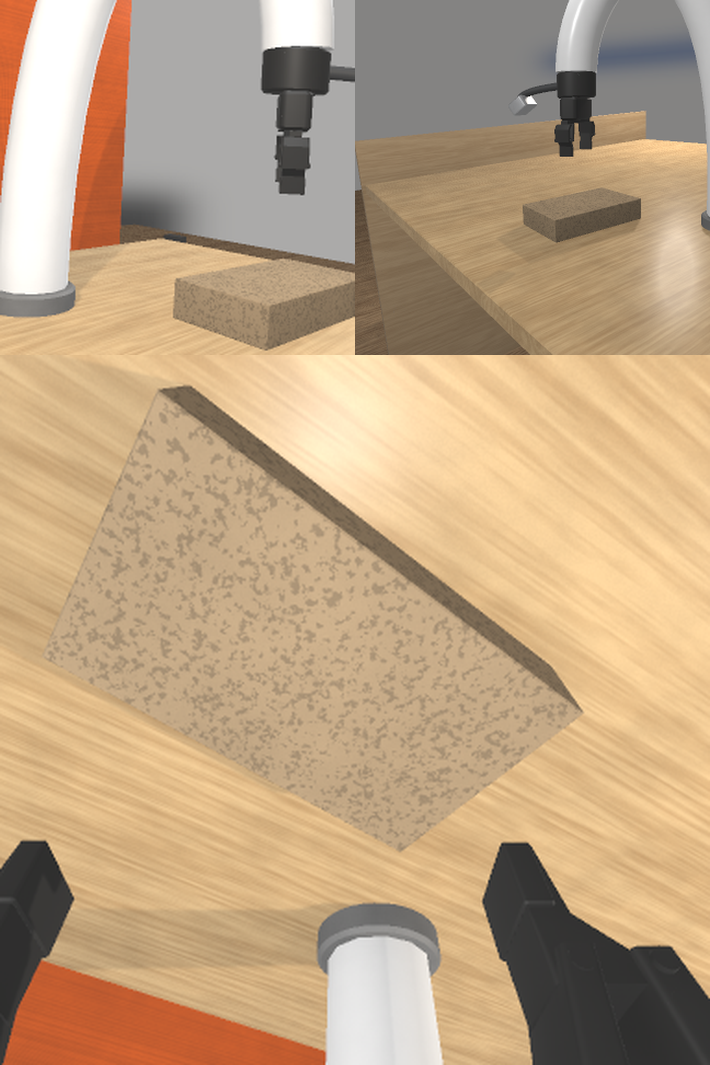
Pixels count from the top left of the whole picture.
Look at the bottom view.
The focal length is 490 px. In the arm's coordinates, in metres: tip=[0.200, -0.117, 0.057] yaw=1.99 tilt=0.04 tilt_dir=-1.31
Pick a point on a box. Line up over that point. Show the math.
Box: pixel (296, 633)
Spot straight below the gripper: (299, 675)
Gap right in the picture ≈ -0.002 m
Gap up in the picture ≈ 0.018 m
Picture right, in the arm's axes = (cos(yaw), sin(yaw)) = (cos(1.99), sin(1.99)) = (-0.407, 0.913)
Picture up, in the arm's axes = (-sin(yaw), cos(yaw)) = (-0.913, -0.407)
Move = gap right · picture right + gap up · picture up = -0.002 · (-0.407, 0.913) + 0.018 · (-0.913, -0.407) = (-0.016, -0.009) m
New position = tip + move = (0.200, -0.117) + (-0.016, -0.009) = (0.184, -0.126) m
Distance to move = √((-0.016)² + (-0.009)²) = 0.018 m
Already lined up (within 0.02 m)? 0.018 < 0.02, so yes
